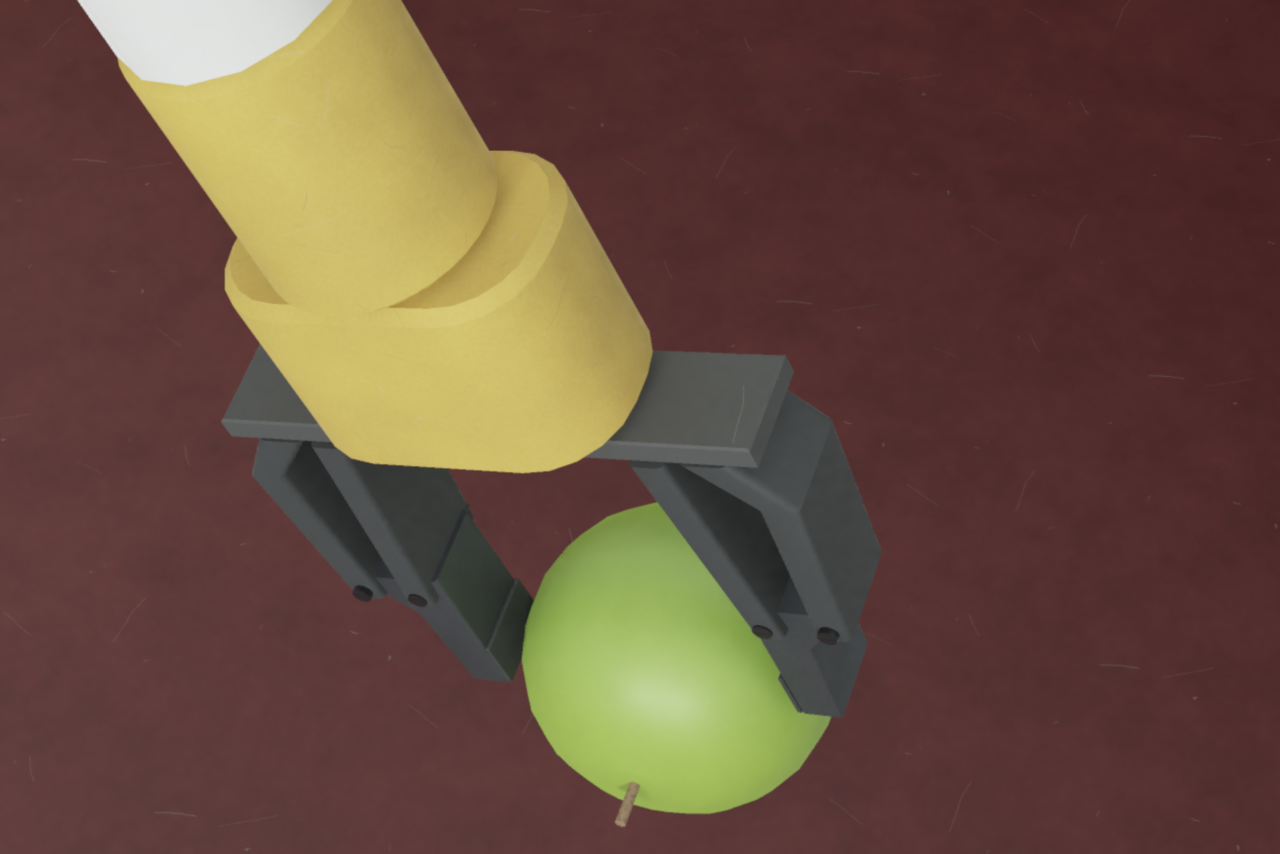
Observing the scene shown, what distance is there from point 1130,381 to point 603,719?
1466 mm

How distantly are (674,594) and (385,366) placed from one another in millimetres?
112

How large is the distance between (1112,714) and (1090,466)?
22.2 centimetres

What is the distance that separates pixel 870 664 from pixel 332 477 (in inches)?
50.28

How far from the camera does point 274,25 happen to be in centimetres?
45.5

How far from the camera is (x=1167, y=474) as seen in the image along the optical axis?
1959mm

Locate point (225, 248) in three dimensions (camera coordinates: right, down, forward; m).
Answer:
(-0.315, -0.135, 2.080)

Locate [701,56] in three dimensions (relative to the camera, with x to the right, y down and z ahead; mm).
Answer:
(51, -306, 2259)

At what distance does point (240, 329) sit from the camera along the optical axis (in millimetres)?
2021

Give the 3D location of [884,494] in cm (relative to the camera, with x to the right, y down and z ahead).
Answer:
(17.3, 4.8, 193.5)

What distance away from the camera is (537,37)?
7.440ft

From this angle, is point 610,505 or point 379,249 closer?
point 379,249

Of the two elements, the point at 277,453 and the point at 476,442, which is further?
the point at 277,453

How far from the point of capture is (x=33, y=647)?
1.811 m

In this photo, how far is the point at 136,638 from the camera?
1820 millimetres

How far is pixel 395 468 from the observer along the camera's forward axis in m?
0.591

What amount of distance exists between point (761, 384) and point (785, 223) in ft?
5.265

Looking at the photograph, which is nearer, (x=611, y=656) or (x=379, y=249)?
(x=379, y=249)

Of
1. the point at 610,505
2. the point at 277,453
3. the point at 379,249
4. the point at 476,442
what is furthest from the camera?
the point at 610,505

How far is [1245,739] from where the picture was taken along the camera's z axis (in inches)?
70.84

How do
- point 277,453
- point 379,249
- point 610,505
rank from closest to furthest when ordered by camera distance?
point 379,249 < point 277,453 < point 610,505

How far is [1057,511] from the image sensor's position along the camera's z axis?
193.0cm

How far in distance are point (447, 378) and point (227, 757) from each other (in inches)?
50.49
